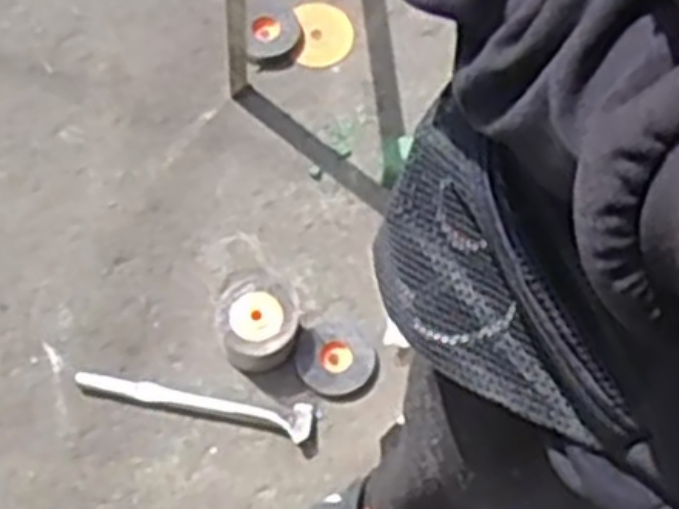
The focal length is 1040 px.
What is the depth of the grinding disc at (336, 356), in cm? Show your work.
Opposite edges: (294, 364), (378, 364)
Physical span ≈ 10.8 cm
Apparent span = 378 − 294 = 84 px
Distance = focal length × physical span / apparent span = 1040 × 10.8 / 84 = 133.7 cm
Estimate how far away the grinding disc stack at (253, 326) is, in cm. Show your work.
Opposite edges: (258, 275), (258, 376)
Physical span ≈ 12.7 cm
Apparent span = 376 − 275 = 101 px
Distance = focal length × physical span / apparent span = 1040 × 12.7 / 101 = 130.8 cm
